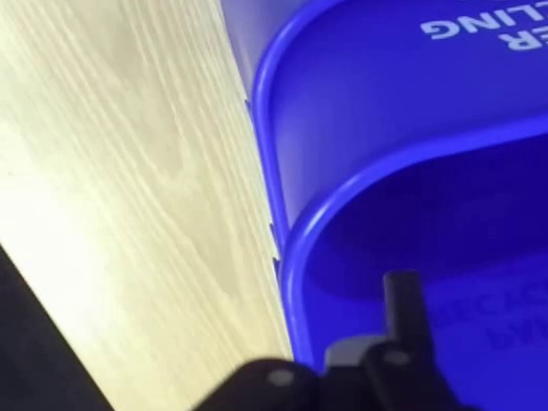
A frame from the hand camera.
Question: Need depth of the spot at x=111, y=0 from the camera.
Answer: 0.622 metres

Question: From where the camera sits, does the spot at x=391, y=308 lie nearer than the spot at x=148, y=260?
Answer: yes

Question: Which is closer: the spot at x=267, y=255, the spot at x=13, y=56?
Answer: the spot at x=13, y=56

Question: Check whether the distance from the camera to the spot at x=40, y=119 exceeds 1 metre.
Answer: no

